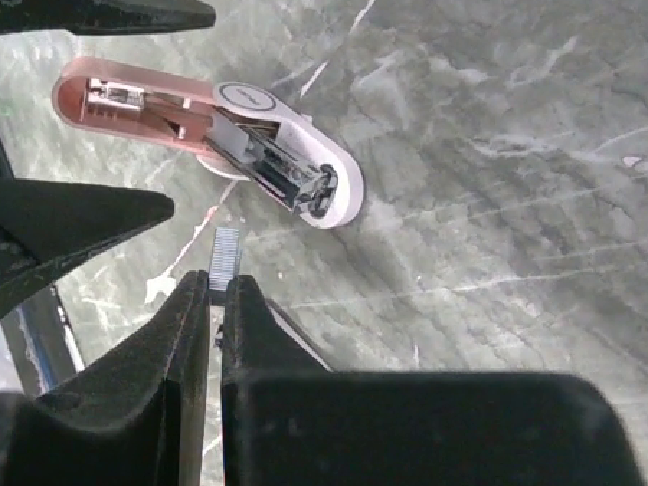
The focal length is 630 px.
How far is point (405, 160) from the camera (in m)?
0.191
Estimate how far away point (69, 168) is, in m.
0.382
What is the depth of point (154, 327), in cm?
10.8
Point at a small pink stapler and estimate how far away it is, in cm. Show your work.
Location: (223, 121)
Edges: (66, 65), (363, 188)
Size in the image = sqrt((363 - 66)^2 + (188 - 65)^2) = 321 px
Physical size: about 10.9 cm
Depth = focal length * physical size / size in the image = 630 * 10.9 / 321 = 21.4 cm
